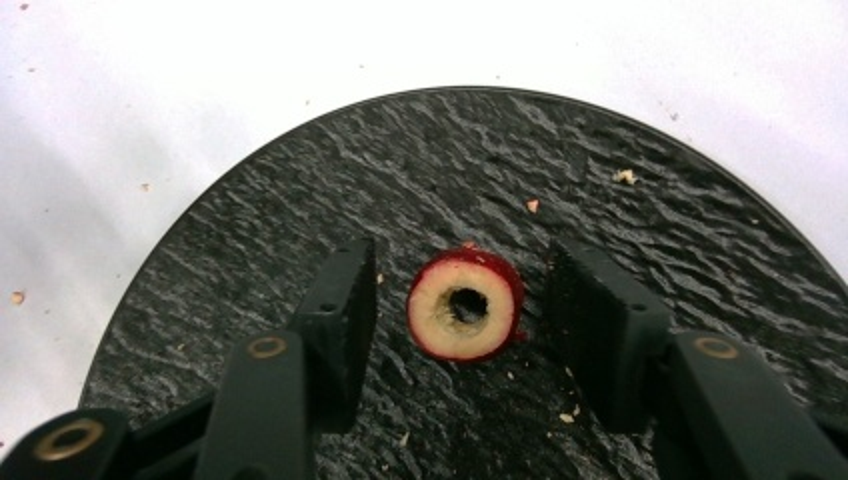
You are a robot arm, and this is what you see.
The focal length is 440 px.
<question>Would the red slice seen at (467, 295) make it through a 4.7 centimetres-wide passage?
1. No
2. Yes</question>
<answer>2.</answer>
